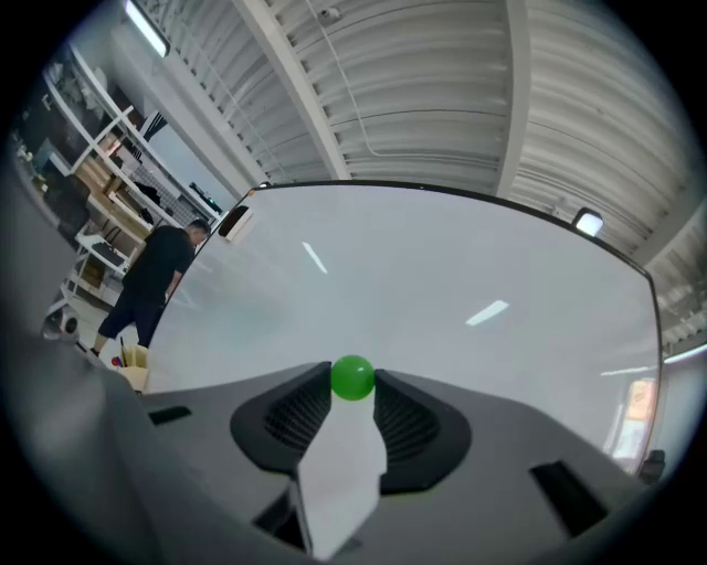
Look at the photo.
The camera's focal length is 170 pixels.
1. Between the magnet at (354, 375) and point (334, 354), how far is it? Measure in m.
0.095 m
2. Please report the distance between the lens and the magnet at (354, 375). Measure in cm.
10.2 cm
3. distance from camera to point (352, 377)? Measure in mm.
102 mm
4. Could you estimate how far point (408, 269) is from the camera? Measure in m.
0.214 m
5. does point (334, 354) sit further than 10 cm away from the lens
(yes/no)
yes
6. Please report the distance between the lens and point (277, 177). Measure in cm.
234.4 cm
